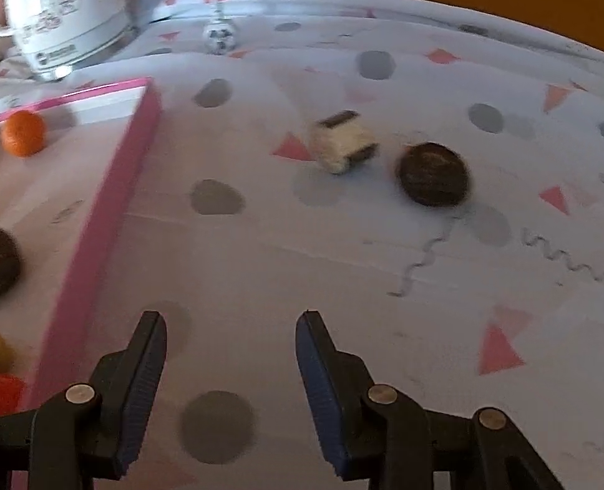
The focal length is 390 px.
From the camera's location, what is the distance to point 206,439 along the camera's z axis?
13.3cm

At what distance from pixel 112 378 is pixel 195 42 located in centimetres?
37.6

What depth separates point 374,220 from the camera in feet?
0.664

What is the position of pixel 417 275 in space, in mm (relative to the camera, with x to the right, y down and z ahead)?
(57, 15, 183)

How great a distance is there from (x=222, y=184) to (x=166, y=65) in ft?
0.529

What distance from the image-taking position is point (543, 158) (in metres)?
0.237

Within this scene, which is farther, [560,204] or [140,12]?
[140,12]

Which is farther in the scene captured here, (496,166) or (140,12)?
(140,12)

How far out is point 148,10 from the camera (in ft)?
1.323

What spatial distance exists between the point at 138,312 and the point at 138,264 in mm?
28

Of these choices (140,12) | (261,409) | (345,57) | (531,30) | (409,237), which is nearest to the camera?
(261,409)

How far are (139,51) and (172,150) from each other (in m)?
0.202

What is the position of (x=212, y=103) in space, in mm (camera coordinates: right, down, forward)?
(-65, -106, 268)

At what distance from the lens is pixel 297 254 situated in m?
0.188

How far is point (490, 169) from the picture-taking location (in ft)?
0.756

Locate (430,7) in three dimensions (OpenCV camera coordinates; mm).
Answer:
(156, -256, 353)

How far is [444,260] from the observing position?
0.617 feet

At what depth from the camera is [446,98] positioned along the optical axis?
0.274 meters

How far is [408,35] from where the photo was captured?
336 mm

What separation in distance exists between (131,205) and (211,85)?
0.424ft

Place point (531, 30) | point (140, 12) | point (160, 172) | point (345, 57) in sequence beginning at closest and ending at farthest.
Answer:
point (160, 172) → point (345, 57) → point (531, 30) → point (140, 12)

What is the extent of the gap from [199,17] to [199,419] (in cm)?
44.1

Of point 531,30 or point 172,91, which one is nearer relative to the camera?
point 172,91
